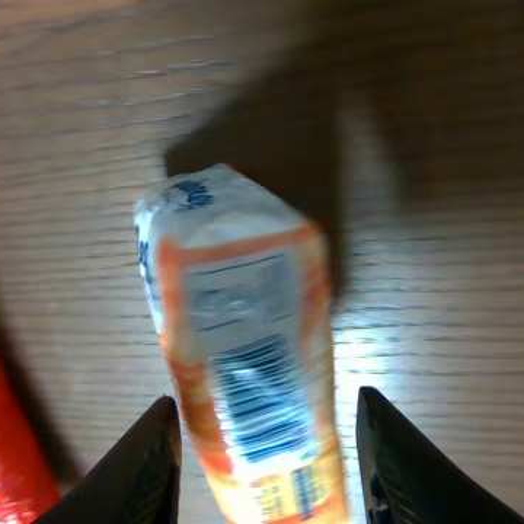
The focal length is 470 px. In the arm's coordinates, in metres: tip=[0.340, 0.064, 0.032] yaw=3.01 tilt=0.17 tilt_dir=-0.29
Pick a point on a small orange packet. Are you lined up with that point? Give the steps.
Small orange packet: at (239, 335)
Going straight down, the gripper lands at: (255, 433)
Offset right in the picture ≈ -0.003 m
Offset up in the picture ≈ 0.024 m
Picture right, in the arm's axes = (cos(yaw), sin(yaw)) = (cos(3.01), sin(3.01)) = (-0.991, 0.131)
Picture up, in the arm's axes = (-sin(yaw), cos(yaw)) = (-0.131, -0.991)
Move = offset right · picture right + offset up · picture up = -0.003 · (-0.991, 0.131) + 0.024 · (-0.131, -0.991) = (0.000, -0.024) m
Target = tip + move = (0.340, 0.064) + (0.000, -0.024) = (0.340, 0.040) m
Distance to move = √(0.000² + (-0.024)²) = 0.024 m
Lined up (within 0.02 m)? 0.024 ≥ 0.02, so no
